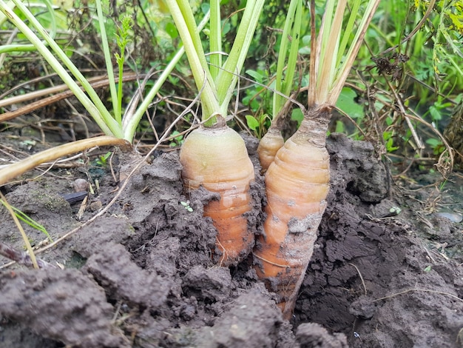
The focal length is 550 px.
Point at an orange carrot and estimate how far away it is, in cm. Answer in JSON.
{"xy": [293, 209], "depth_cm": 41.0}
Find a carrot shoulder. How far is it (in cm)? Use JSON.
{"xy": [224, 179], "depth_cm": 39.6}
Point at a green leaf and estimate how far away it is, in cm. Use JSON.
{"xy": [350, 104], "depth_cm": 48.8}
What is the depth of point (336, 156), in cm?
44.3
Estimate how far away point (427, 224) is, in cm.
44.0
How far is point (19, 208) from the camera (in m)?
0.380
